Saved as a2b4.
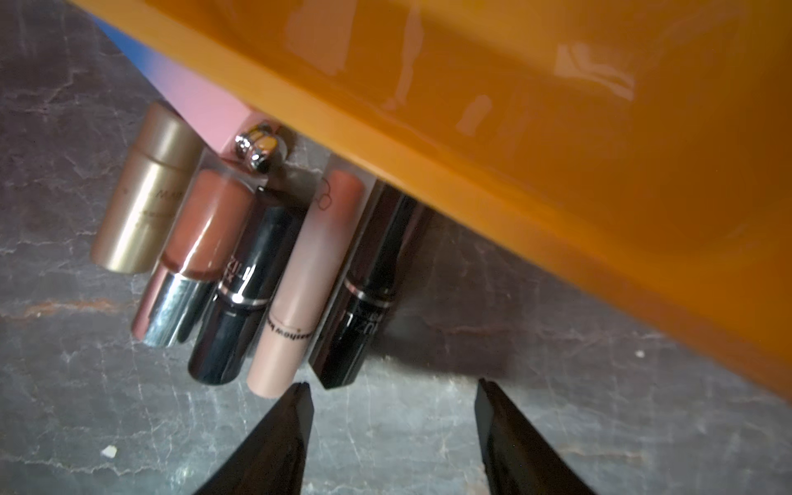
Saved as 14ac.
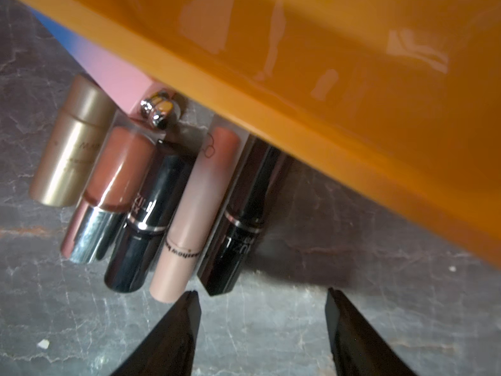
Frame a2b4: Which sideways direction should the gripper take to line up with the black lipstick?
left
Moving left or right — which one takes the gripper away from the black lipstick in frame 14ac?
right
